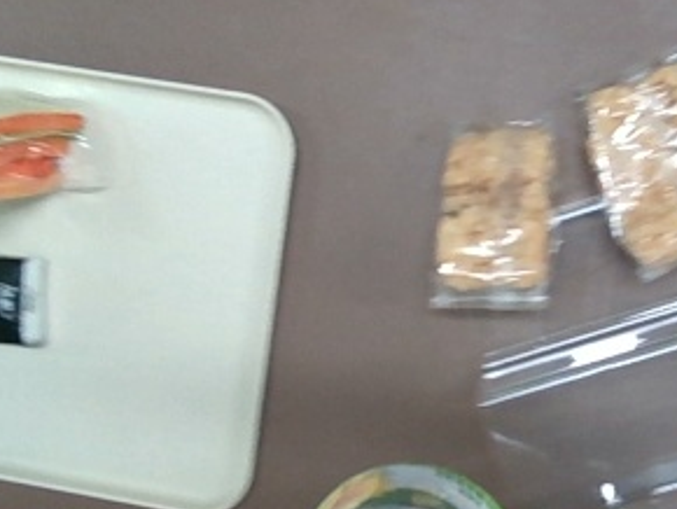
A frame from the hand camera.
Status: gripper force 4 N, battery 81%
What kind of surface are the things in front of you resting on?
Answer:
A plain brownish-grey surface
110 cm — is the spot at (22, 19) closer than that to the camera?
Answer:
Yes
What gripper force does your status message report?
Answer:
4 N
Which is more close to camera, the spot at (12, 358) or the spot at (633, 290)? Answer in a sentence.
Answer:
The spot at (633, 290) is nearer the lens.
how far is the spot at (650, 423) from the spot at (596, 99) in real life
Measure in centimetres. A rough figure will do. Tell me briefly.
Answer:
Around 20 cm.
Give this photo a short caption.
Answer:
Wrapped snacks beside a pale tray
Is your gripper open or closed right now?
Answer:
I can't tell, because no gripper fingers are clearly visible in this view.
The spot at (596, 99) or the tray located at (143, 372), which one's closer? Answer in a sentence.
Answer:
That's the spot at (596, 99).
